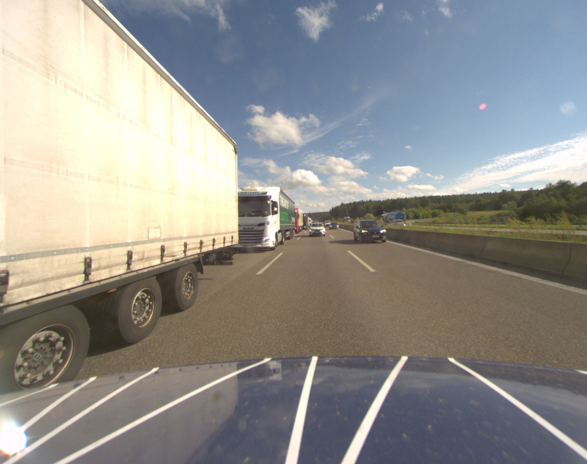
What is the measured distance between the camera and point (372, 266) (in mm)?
9614

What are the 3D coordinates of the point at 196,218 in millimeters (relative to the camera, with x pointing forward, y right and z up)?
(5371, -1882, 268)

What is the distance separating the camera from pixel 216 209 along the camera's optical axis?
6.44 meters

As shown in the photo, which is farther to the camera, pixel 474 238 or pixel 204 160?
pixel 474 238

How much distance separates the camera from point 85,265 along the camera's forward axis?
292 cm

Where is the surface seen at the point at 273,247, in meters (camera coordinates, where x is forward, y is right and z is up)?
(14.95, -1.07, -0.84)

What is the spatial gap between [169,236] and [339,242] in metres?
17.2

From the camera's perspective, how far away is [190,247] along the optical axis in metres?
5.07

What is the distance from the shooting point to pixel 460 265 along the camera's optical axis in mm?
9058

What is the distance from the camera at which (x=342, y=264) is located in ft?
33.9

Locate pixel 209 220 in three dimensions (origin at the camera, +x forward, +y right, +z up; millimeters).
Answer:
(6007, -1827, 265)

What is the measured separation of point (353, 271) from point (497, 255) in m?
5.37

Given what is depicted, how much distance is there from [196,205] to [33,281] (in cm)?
307

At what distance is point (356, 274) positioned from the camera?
8247mm

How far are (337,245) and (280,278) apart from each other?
10320 mm

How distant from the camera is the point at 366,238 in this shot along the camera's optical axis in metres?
18.9

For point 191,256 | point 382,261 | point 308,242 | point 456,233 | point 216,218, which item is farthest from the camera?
point 308,242

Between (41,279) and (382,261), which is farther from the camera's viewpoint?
(382,261)

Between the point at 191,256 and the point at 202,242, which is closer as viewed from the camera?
the point at 191,256

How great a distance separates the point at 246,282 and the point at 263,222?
6.92 metres

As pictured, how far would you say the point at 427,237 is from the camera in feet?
49.8

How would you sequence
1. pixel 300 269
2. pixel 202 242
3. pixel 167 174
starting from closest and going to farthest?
pixel 167 174 < pixel 202 242 < pixel 300 269

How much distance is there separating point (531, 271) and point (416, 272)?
3.27 metres
